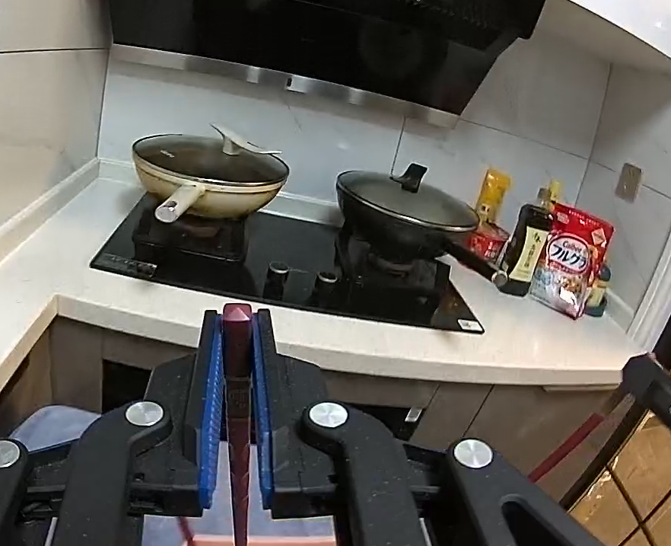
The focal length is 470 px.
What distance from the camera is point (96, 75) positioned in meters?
0.931

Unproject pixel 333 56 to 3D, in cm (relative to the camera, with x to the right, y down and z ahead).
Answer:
(0.9, -47.9, 97.4)

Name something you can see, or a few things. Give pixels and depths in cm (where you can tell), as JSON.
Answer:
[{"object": "sauce bottle", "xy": [532, 247], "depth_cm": 106.6}, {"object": "dark red chopstick", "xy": [237, 468]}, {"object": "stove", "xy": [289, 266]}]

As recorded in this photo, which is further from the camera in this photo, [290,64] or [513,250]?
[513,250]

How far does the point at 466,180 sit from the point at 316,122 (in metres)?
0.458

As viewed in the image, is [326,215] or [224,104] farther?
[326,215]

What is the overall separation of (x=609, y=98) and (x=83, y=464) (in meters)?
1.558

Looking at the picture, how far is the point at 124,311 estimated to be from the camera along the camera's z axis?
25.83 inches

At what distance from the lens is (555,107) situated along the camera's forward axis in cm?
122.1

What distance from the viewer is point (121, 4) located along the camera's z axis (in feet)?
2.687

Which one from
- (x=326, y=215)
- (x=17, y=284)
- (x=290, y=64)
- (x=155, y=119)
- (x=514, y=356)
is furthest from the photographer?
(x=326, y=215)

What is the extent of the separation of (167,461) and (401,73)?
1.073 meters

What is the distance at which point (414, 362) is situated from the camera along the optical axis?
770 mm

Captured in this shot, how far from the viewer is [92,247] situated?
0.784 meters

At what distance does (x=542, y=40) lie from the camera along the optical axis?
44.33 inches

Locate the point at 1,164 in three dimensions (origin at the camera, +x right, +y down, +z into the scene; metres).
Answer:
(-0.529, -0.160, 0.594)

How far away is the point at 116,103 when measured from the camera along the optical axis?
1040 millimetres

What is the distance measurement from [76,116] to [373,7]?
0.697 meters
